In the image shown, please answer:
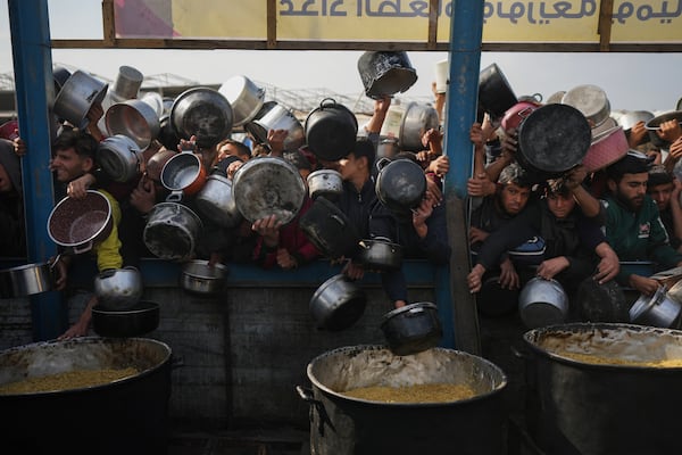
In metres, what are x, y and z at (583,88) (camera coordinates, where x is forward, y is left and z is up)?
(5.18, -2.41, 1.38)

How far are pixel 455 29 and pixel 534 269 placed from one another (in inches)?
67.3

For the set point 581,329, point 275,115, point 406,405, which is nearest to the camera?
point 406,405

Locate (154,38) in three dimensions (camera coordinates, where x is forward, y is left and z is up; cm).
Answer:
(380, 136, 138)

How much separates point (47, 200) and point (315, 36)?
225cm

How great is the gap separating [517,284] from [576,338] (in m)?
0.50

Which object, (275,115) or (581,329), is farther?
(275,115)

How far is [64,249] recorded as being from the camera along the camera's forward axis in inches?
147

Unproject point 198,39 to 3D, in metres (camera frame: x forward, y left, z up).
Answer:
(3.83, 1.05, 1.38)

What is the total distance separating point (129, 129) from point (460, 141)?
3418 millimetres

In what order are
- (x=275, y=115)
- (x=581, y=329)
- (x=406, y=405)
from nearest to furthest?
(x=406, y=405)
(x=581, y=329)
(x=275, y=115)

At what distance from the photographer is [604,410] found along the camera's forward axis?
2.54 m

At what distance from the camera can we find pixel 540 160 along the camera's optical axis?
3305 mm

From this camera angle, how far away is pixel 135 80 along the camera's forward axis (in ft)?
19.3

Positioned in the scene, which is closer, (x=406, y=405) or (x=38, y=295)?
(x=406, y=405)

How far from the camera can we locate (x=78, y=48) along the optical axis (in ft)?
12.7

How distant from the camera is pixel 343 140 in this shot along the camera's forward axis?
374 centimetres

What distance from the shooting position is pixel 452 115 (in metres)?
3.56

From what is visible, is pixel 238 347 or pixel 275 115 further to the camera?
pixel 275 115

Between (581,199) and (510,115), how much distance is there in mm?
874

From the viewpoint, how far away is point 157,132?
480 cm

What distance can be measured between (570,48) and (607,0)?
405mm

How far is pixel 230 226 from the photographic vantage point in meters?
3.62
